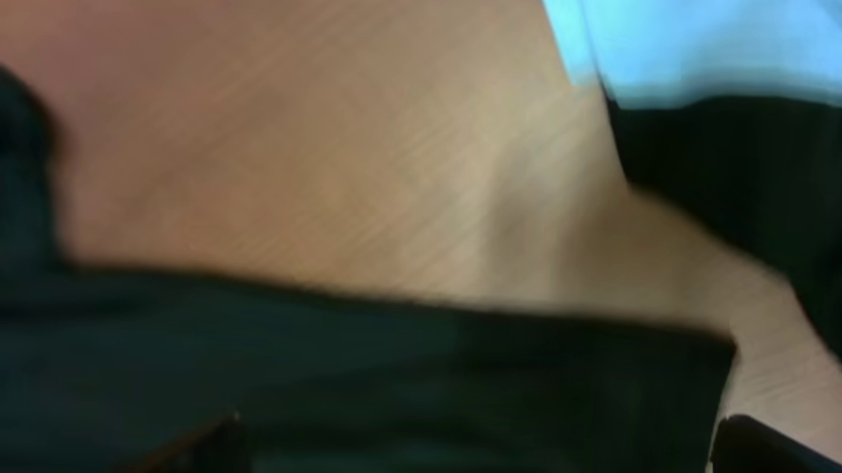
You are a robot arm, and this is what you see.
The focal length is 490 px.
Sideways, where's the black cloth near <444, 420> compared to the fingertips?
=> left: 2.1 centimetres
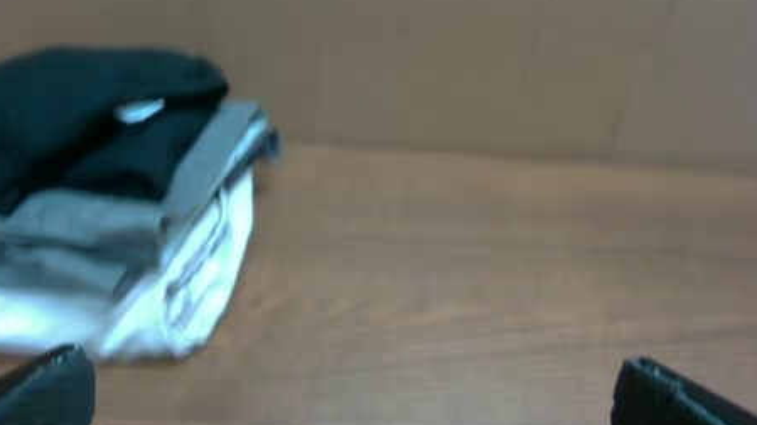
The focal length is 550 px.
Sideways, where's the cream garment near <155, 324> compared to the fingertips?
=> left: 14.4 centimetres
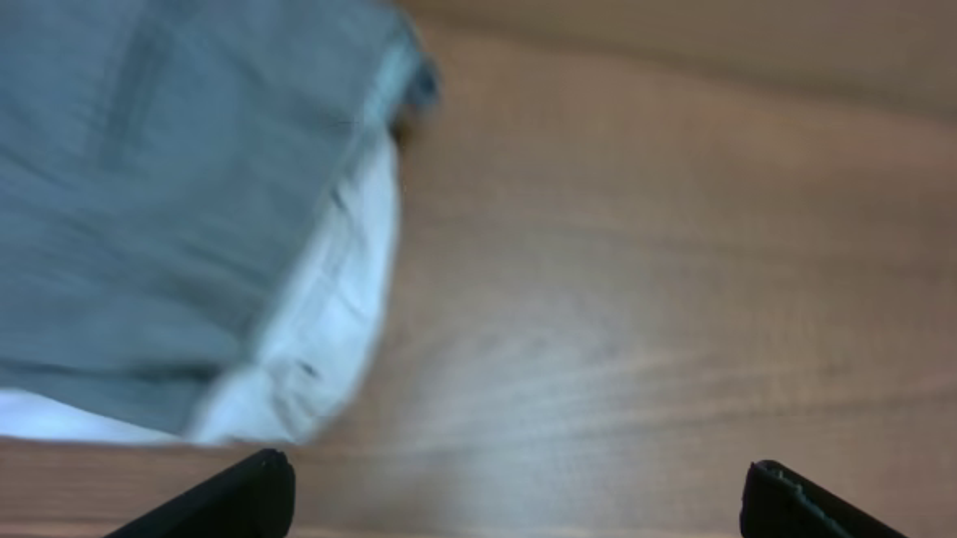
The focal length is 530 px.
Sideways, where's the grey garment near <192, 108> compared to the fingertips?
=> left: 16.0 centimetres
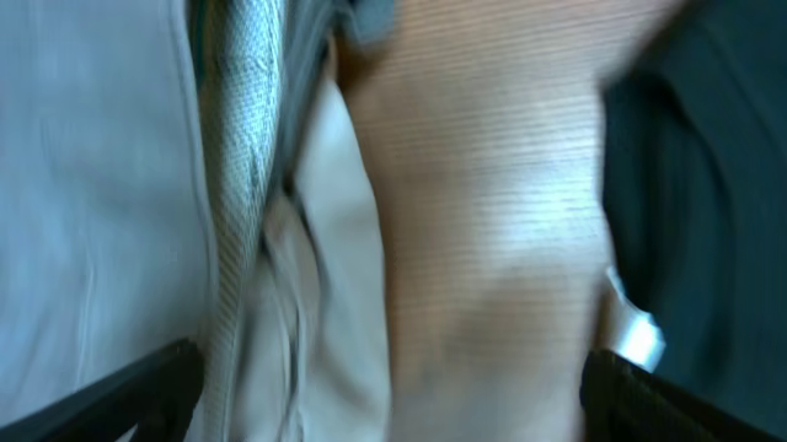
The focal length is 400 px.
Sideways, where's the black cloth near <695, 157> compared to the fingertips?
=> right: 11.8 centimetres
